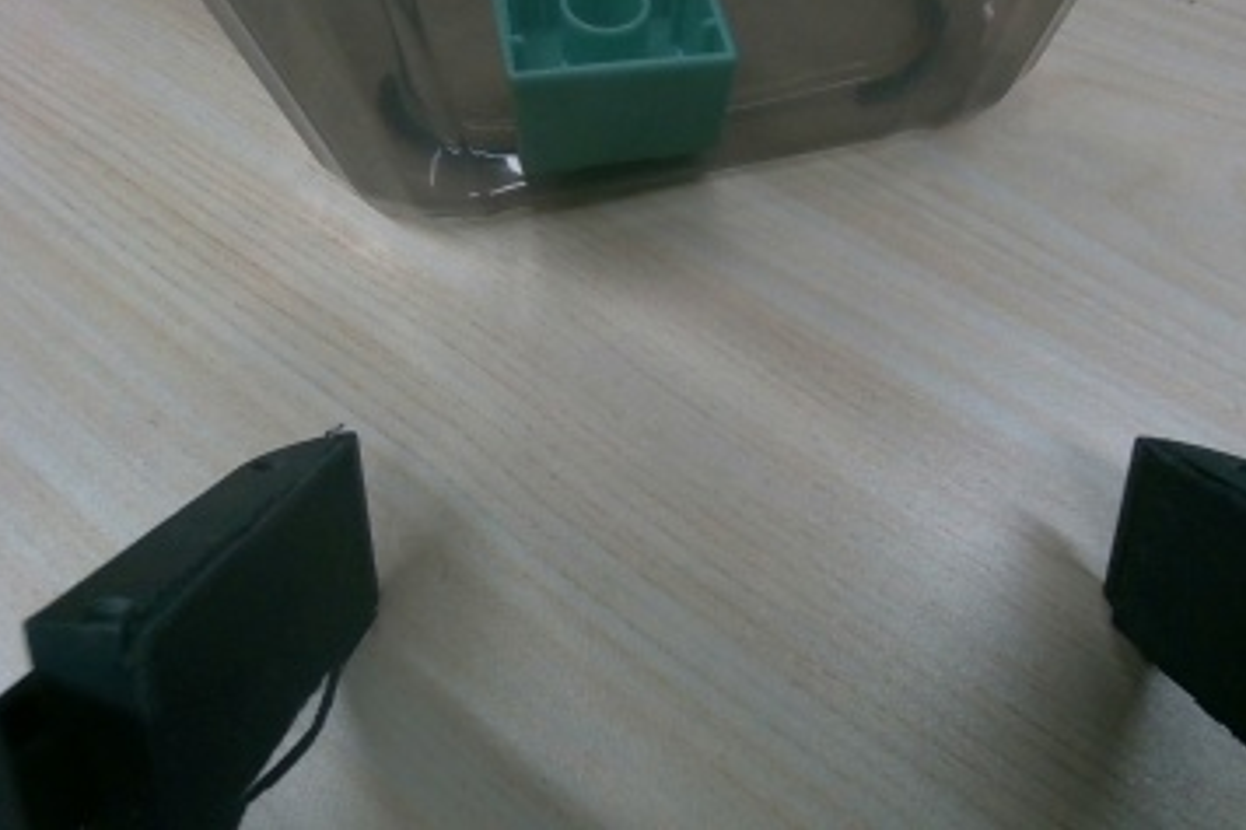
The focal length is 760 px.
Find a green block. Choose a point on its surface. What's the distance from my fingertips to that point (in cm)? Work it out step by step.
Where the fingertips would meet: pixel (730, 453), depth: about 11.2 cm
Green block: pixel (617, 54), depth: about 10.8 cm
Forward = object depth - fingertip depth = 10.8 - 11.2 = -0.4 cm
Right of the fingertips: about -1.6 cm
Down from the fingertips: about -5.7 cm
Straight-line distance = sqrt(forward^2 + right^2 + down^2) = sqrt((-0.4)^2 + (-1.6)^2 + (-5.7)^2) = 5.9 cm
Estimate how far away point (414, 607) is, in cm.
9.6
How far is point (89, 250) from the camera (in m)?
0.123
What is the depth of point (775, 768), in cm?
8.8
